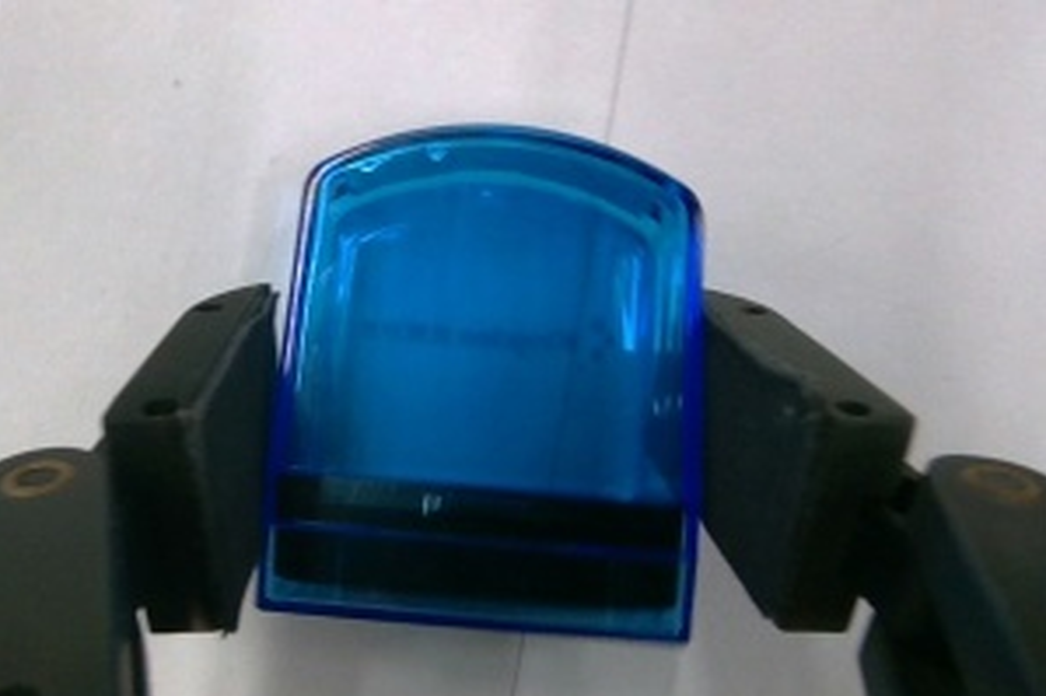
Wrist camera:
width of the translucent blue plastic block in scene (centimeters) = 4.8
